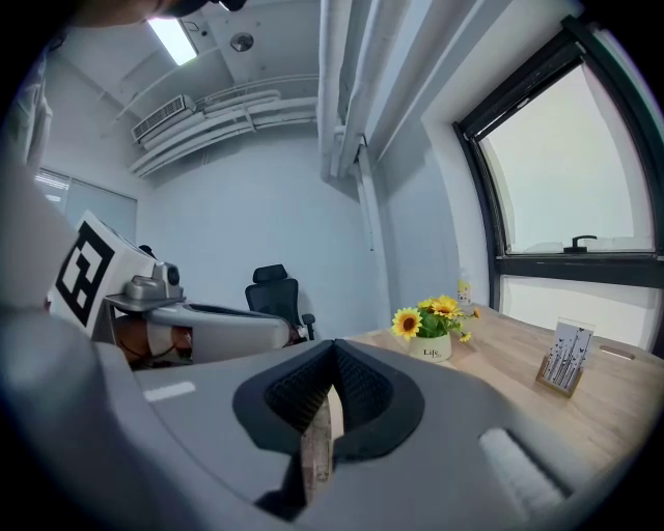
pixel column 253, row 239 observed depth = 1.7 m.
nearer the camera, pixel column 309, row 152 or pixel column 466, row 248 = Pixel column 466, row 248.
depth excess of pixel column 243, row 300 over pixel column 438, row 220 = 0.9 m.
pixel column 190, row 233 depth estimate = 1.6 m.
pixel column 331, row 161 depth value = 1.4 m.
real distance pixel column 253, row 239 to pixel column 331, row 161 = 1.2 m.
